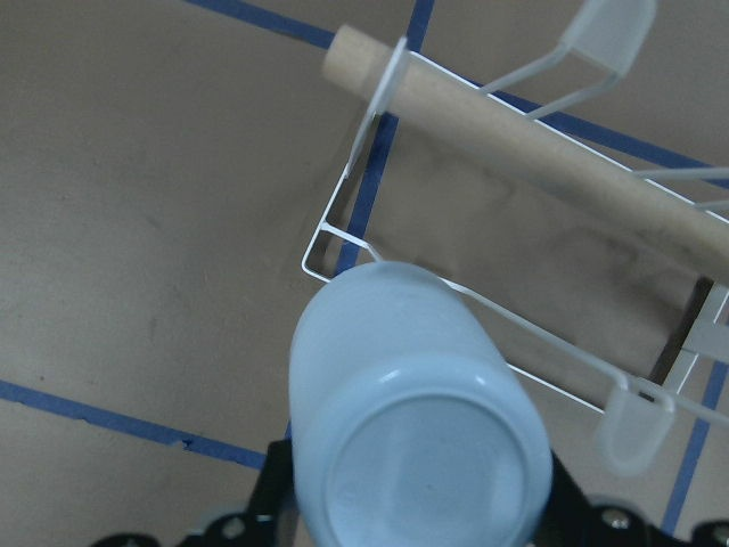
How far is the surface at x=464, y=299 beyond the surface at x=635, y=178 as seen from the camera (mm)?
~175 millimeters
Compute the depth of the surface at x=265, y=364 in camera coordinates. (in mm)
~303 millimeters
Depth to the surface at x=64, y=337, please. (in mm)
~295 millimeters
Find the distance between the surface at x=181, y=508 and the camera. (in mm)
~306 millimeters
Tell me the distance between the camera and the surface at x=187, y=291. (in mm)
~297 millimeters
